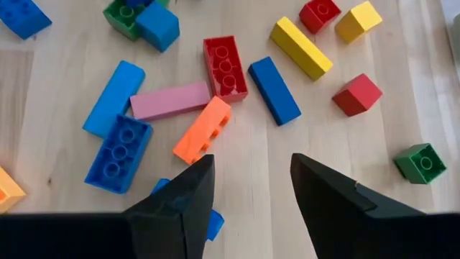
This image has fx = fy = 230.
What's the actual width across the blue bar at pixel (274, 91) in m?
0.028 m.
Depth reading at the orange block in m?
0.206 m.
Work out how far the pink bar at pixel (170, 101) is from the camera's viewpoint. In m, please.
0.225 m.
